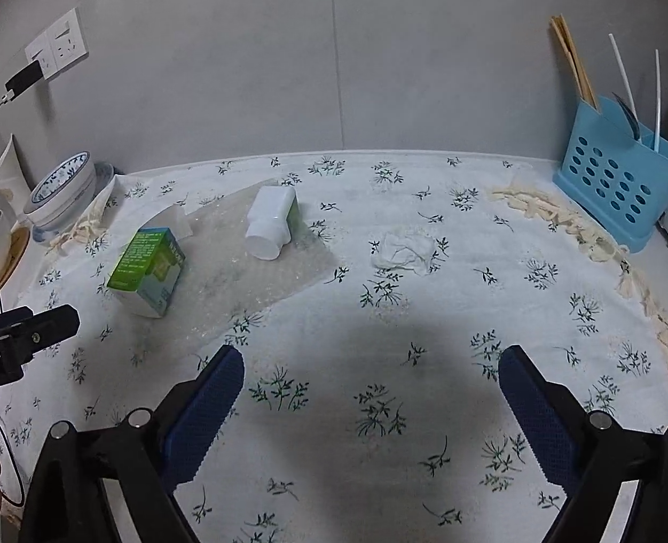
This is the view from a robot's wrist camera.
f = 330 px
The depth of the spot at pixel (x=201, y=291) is 30.9 cm.
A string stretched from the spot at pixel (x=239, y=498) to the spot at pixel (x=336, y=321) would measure 16.6 cm.
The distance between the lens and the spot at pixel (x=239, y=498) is 19.0 cm.
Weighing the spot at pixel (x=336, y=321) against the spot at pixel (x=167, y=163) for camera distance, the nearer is the spot at pixel (x=336, y=321).
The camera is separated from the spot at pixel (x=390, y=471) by 19.5 cm.
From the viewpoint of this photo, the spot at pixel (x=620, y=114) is 24.1 cm away.
